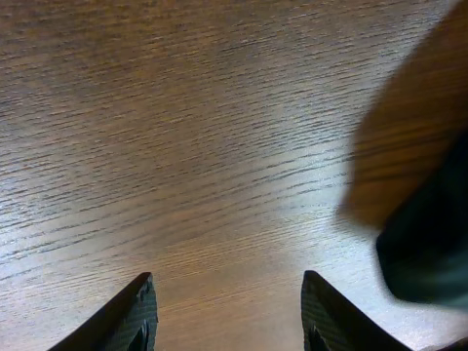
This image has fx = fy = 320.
Operator: Distance from the jaw tips to the black garment located at (x=460, y=238) along the approach axis?
Robot: 2.0 inches
Operator: Align with the black garment located at (x=460, y=238): left or right?
Robot: Right
